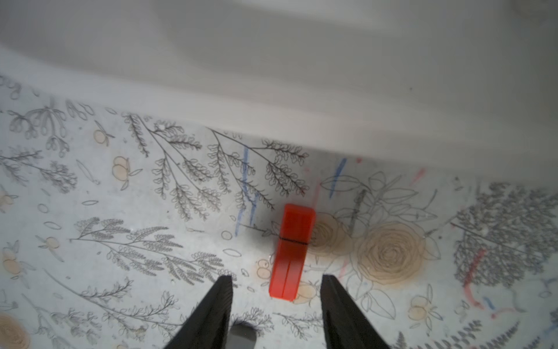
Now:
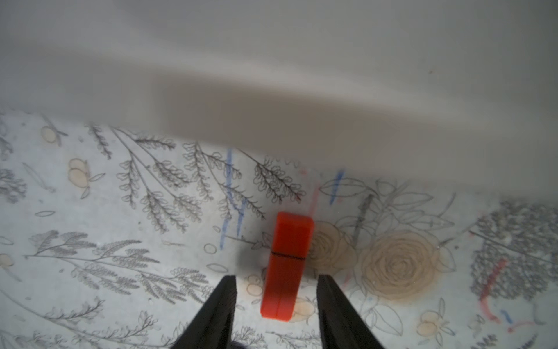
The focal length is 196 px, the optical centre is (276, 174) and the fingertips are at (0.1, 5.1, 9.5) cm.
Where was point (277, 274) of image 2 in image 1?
[284, 259]
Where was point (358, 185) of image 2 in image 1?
[353, 181]
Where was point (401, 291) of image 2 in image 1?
[392, 276]
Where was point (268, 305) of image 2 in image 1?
[275, 287]
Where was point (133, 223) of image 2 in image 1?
[163, 212]
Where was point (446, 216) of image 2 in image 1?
[429, 209]
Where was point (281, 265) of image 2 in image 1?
[287, 250]
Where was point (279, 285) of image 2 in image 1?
[285, 268]
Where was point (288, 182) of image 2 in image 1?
[294, 178]
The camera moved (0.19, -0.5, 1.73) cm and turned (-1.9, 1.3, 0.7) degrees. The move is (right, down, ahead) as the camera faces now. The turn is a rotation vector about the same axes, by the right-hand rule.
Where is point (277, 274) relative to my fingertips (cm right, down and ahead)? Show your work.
In image 1: (284, 259)
Lens distortion: small
With the camera's turn undone = (284, 259) rotated by (1.9, -1.3, -0.7) degrees = (280, 251)
Disparity in y = 251 − 274 = -23 px
Pixels from centre = 251 − 174 = 77 px
Depth = (focal length × move down − pixels from centre × move ahead) ÷ disparity = (196 × (-0.5) − 77 × 1.73) ÷ (-23) = (-98 − 133.21) ÷ (-23) = -231.21 ÷ (-23) = 10.1 cm
Right of the camera ≈ 0.1 cm
Down from the camera ≈ 4.8 cm
From the fingertips = (right, down, depth) − fingertips = (0.1, 4.8, 10.1) − (0.1, 5.1, 9.5) = (0.0, -0.3, 0.6) cm
Between the fingers? maybe
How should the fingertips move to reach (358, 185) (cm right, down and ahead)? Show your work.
In image 1: (353, 181)
Lens distortion: small
With the camera's turn undone = (353, 181) rotated by (1.9, -1.3, -0.7) degrees = (348, 174)
Disparity in y = 174 − 185 = -11 px
Pixels from centre = 174 − 174 = 0 px
Depth = (focal length × move down − pixels from centre × move ahead) ÷ disparity = (196 × (-0.5) − 0 × 1.73) ÷ (-11) = (-98 − 0) ÷ (-11) = -98 ÷ (-11) = 8.9 cm
Right of the camera = (x − centre x) × depth ÷ focal length = (358 − 276) × 8.9 ÷ 196 = 3.7 cm
Down from the camera = (y − centre y) × depth ÷ focal length = (185 − 174) × 8.9 ÷ 196 = 0.5 cm
From the fingertips = (right, down, depth) − fingertips = (3.7, 0.5, 8.9) − (0.1, 5.1, 9.5) = (3.6, -4.6, -0.6) cm
Between the fingers? no
